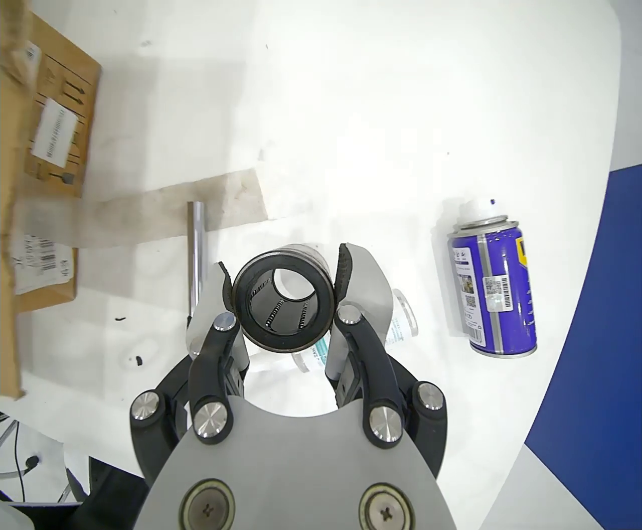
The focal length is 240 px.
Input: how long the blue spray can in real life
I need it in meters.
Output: Approximately 0.115 m
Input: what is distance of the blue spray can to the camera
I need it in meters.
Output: Approximately 0.158 m
